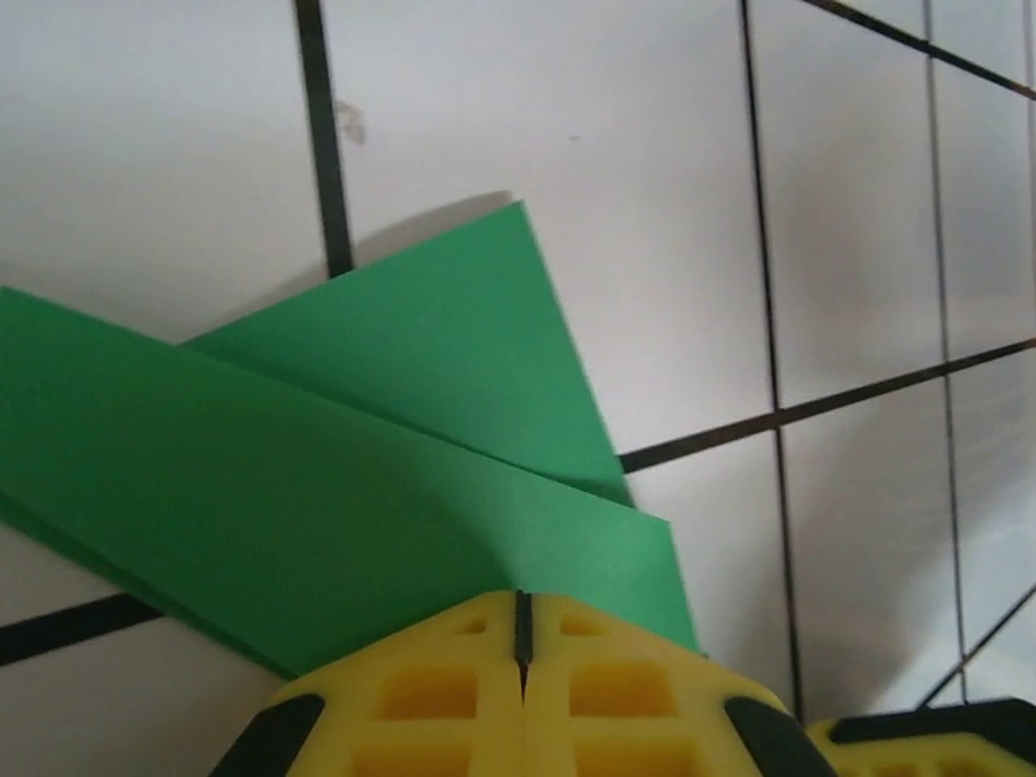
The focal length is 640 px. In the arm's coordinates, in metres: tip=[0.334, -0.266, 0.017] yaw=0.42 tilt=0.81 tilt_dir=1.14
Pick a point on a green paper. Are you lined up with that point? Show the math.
Green paper: pixel (293, 522)
Going straight down, the gripper lands at: (494, 613)
Error right in the image: about -0.034 m
Error up in the image: about 0.017 m
Image right, in the arm's axes = (cos(yaw), sin(yaw)) = (cos(0.42), sin(0.42)) = (0.913, 0.408)
Image up, in the arm's axes = (-sin(yaw), cos(yaw)) = (-0.408, 0.913)
Move = error right * image right + error up * image up = -0.034 * (0.913, 0.408) + 0.017 * (-0.408, 0.913) = (-0.038, 0.002) m
Target = tip + move = (0.334, -0.266) + (-0.038, 0.002) = (0.296, -0.264) m
Distance to move = sqrt((-0.038)^2 + 0.002^2) = 0.038 m
Lined up (within 0.02 m)? 0.038 >= 0.02, so no
